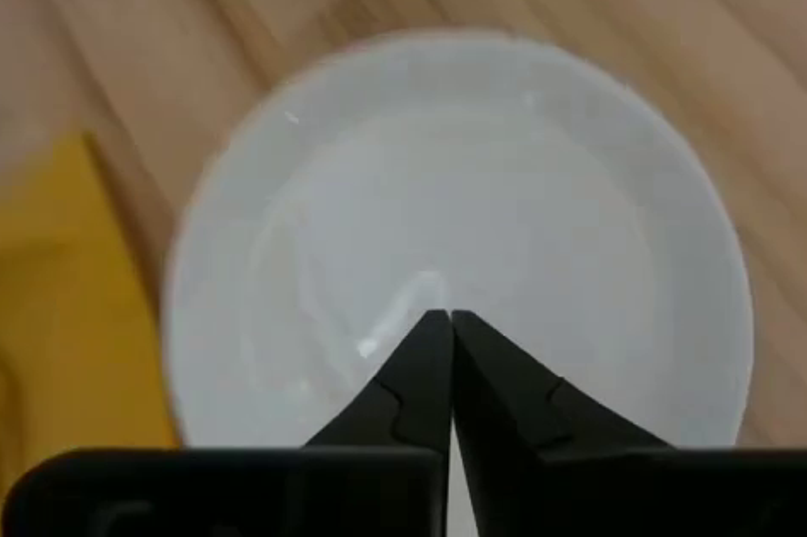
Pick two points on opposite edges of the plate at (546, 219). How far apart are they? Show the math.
Real size ≈ 23.4 cm
Edges: (176, 241), (737, 238)
Size in the image = sqrt((737 - 176)^2 + (241 - 238)^2) = 561 px
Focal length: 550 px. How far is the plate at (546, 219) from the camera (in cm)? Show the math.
Depth = focal length * real size / size in the image = 550 * 23.4 / 561 = 22.9 cm
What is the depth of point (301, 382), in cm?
25.0
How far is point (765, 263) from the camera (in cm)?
21.3
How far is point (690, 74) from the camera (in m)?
0.23
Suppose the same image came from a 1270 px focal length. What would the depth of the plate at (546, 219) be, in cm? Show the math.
Depth = focal length * real size / size in the image = 1270 * 23.4 / 561 = 53.0 cm
